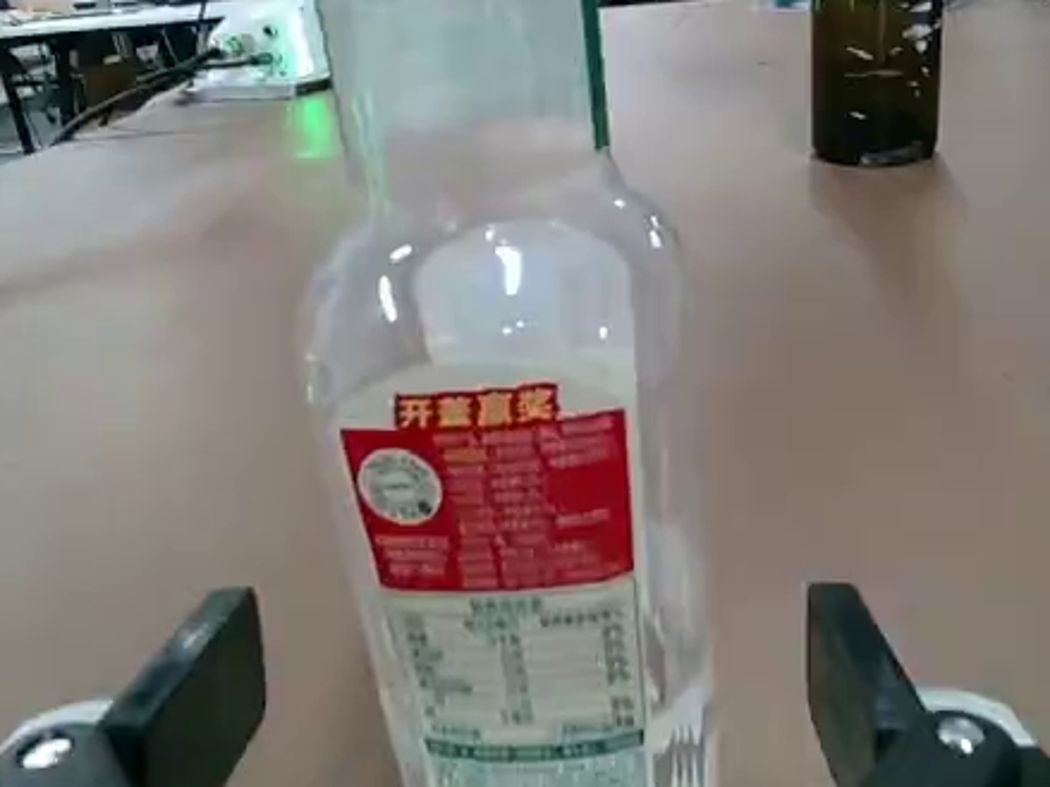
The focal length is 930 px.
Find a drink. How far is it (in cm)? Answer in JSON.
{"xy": [491, 338], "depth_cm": 12.8}
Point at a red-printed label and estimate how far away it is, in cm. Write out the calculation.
Pixel: (491, 493)
Edge pixels: (359, 499), (628, 479)
Span in the image = sqrt((628 - 359)^2 + (499 - 479)^2) = 270 px
Real span ≈ 4.0 cm
Distance = focal length * real span / span in the image = 930 * 4.0 / 270 = 13.8 cm
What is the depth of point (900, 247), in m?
0.488
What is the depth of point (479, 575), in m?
0.137
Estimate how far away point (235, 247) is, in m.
0.581
